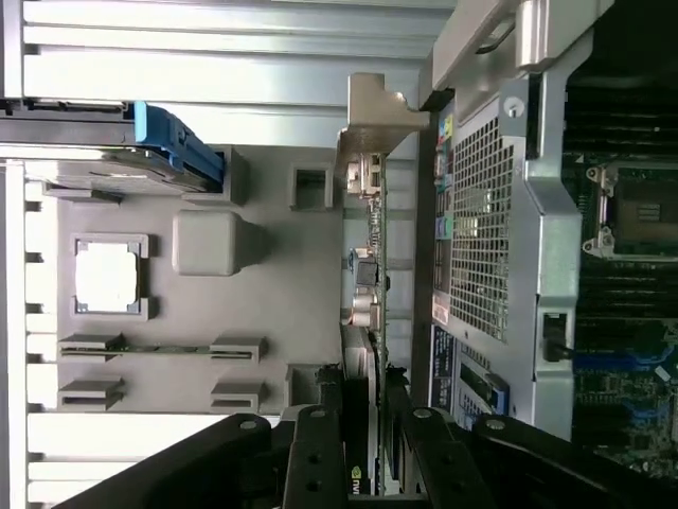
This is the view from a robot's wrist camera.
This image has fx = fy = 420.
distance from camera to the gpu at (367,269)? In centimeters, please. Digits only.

15.0

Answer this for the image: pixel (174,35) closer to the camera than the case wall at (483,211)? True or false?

false

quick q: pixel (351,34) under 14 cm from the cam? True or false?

false

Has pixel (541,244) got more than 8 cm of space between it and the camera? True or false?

true

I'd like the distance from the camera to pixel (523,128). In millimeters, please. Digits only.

179

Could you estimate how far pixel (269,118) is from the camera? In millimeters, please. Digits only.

324

